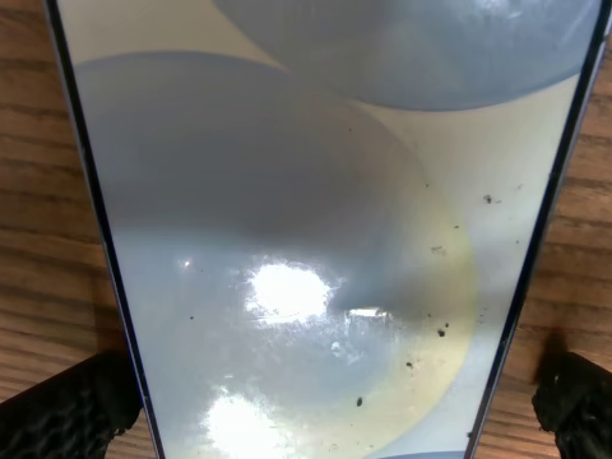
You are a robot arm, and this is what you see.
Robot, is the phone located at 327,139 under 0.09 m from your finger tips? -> Yes.
